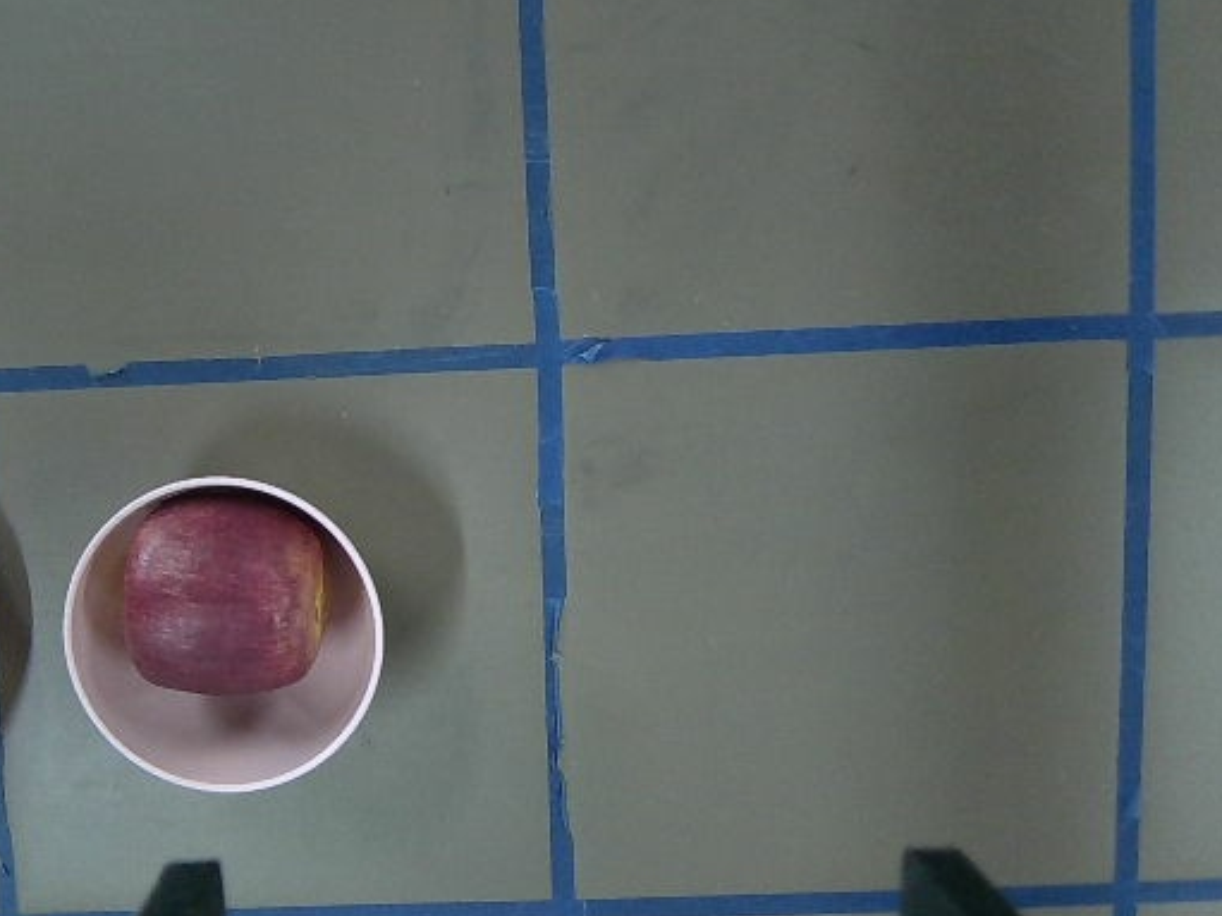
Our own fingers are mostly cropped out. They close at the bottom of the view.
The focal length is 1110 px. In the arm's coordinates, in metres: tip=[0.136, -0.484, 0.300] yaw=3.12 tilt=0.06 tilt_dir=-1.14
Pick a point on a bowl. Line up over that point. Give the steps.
Bowl: pixel (182, 756)
Spot straight below the gripper: (530, 587)
Error right in the image ~ -0.136 m
Error up in the image ~ -0.059 m
Image right, in the arm's axes = (cos(yaw), sin(yaw)) = (cos(3.12), sin(3.12)) = (-1.000, 0.022)
Image up, in the arm's axes = (-sin(yaw), cos(yaw)) = (-0.022, -1.000)
Move = error right * image right + error up * image up = -0.136 * (-1.000, 0.022) + (-0.059) * (-0.022, -1.000) = (0.137, 0.056) m
Target = tip + move = (0.136, -0.484) + (0.137, 0.056) = (0.273, -0.428) m
Distance to move = sqrt(0.137**2 + 0.056**2) = 0.148 m
Lined up already (within 0.02 m)? 0.148 >= 0.02, so no
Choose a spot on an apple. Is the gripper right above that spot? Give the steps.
Apple: pixel (228, 596)
Spot straight below the gripper: (530, 587)
Error right in the image ~ -0.109 m
Error up in the image ~ 0.008 m
Image right, in the arm's axes = (cos(yaw), sin(yaw)) = (cos(3.12), sin(3.12)) = (-1.000, 0.022)
Image up, in the arm's axes = (-sin(yaw), cos(yaw)) = (-0.022, -1.000)
Move = error right * image right + error up * image up = -0.109 * (-1.000, 0.022) + 0.008 * (-0.022, -1.000) = (0.109, -0.010) m
Target = tip + move = (0.136, -0.484) + (0.109, -0.010) = (0.245, -0.494) m
Distance to move = sqrt(0.109**2 + (-0.010)**2) = 0.109 m
Lined up (within 0.02 m)? 0.109 >= 0.02, so no
